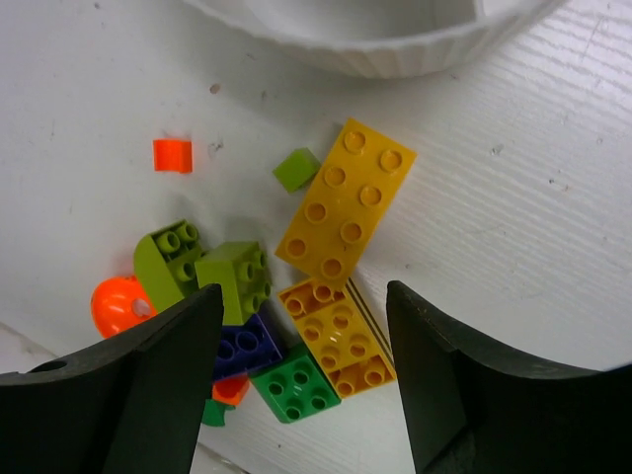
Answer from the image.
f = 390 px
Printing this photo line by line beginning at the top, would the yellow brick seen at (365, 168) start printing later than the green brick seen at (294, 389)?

no

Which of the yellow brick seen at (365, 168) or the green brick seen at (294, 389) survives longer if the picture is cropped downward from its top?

the green brick

